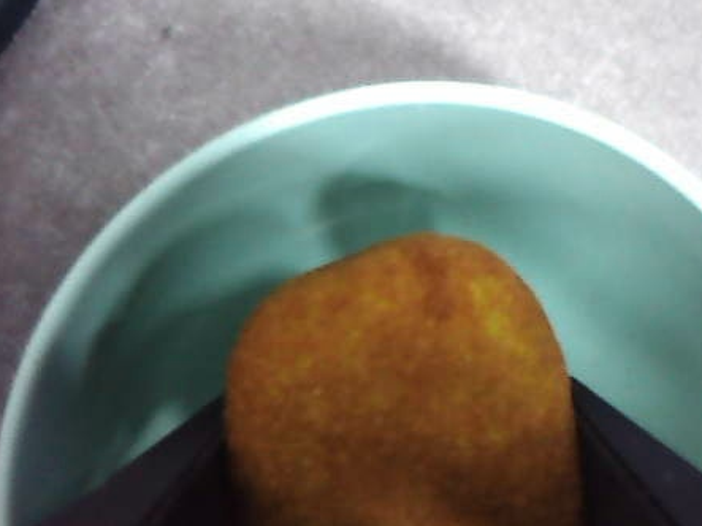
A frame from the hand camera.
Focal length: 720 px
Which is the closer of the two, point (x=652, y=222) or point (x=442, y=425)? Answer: point (x=442, y=425)
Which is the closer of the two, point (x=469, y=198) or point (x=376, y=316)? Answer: point (x=376, y=316)
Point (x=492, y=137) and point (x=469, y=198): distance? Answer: 0.027 m
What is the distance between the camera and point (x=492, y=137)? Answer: 0.113 m
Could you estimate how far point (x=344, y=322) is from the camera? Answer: 0.101 m
